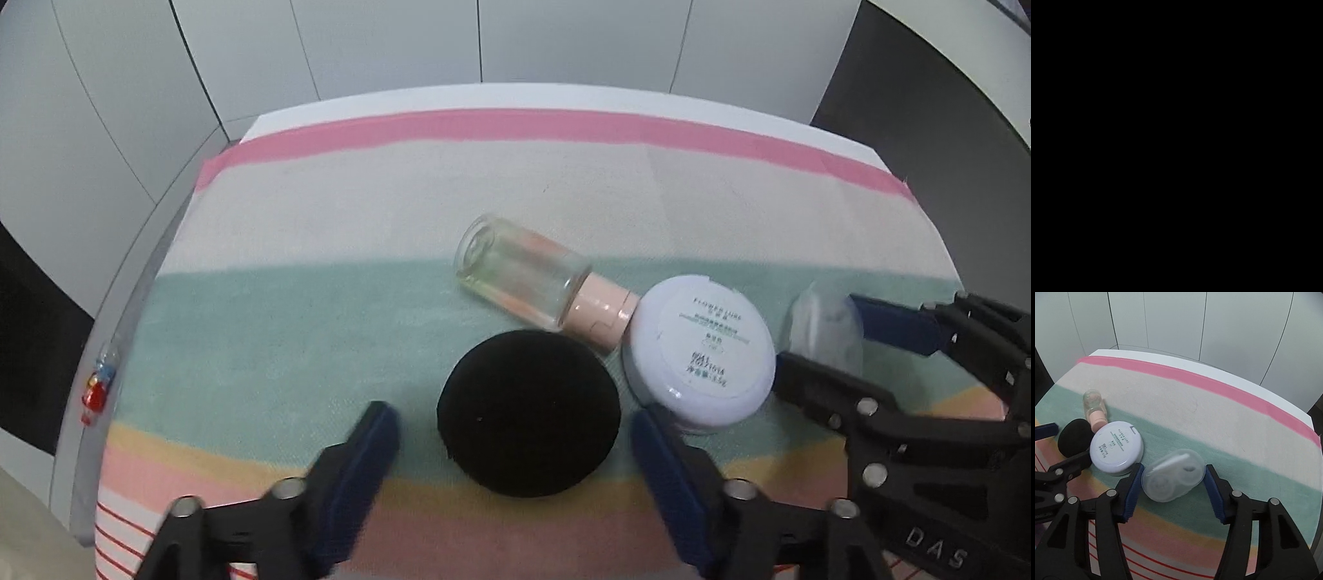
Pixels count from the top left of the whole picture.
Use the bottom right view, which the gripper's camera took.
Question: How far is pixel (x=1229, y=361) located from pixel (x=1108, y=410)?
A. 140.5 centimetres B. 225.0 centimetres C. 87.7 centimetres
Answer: C

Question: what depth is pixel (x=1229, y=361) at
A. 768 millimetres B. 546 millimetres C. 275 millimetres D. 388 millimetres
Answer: A

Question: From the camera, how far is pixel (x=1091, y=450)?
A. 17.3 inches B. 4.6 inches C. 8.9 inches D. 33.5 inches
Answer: B

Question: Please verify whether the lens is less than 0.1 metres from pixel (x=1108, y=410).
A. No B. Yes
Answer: A

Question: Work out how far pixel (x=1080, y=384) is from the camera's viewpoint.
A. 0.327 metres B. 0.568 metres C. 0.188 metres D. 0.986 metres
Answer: C

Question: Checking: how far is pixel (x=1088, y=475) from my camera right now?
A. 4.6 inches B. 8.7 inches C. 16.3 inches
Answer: A

